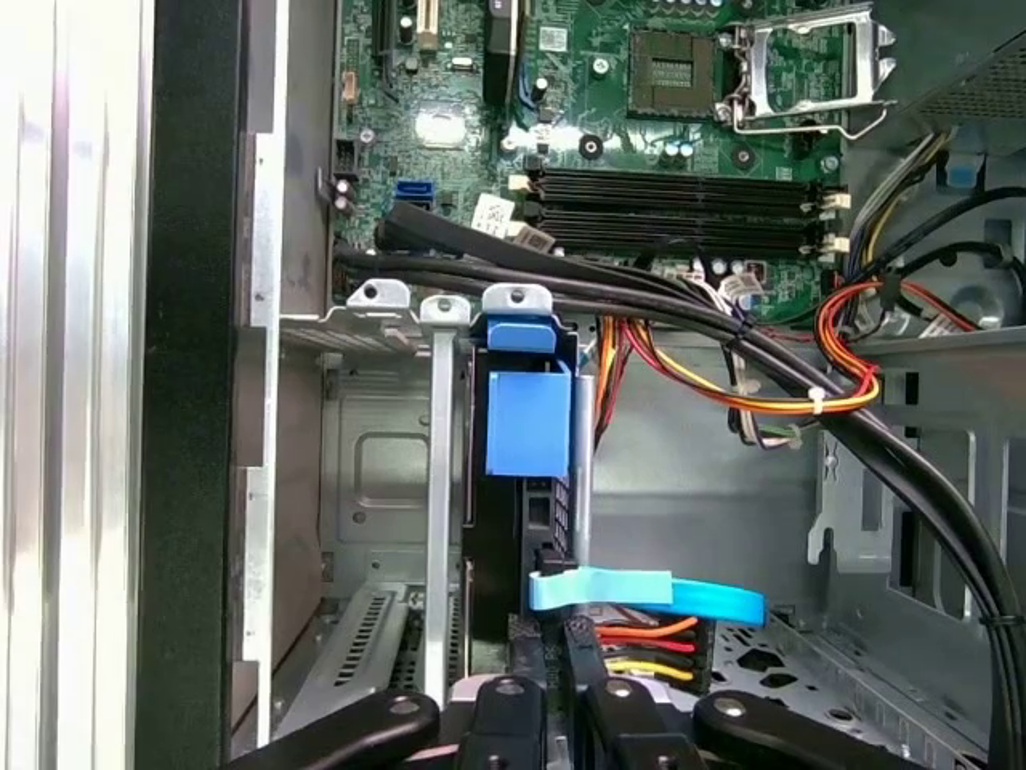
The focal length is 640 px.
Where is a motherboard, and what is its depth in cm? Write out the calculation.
Pixel: (568, 111)
Edges: (334, 160), (840, 160)
Size in pixels = 840 − 334 = 506 px
Physical size ≈ 24.3 cm
Distance from the camera = focal length × physical size ÷ size in pixels = 640 × 24.3 ÷ 506 = 30.7 cm
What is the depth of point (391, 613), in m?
0.27
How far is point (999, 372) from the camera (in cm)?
21.4
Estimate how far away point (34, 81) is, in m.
0.30
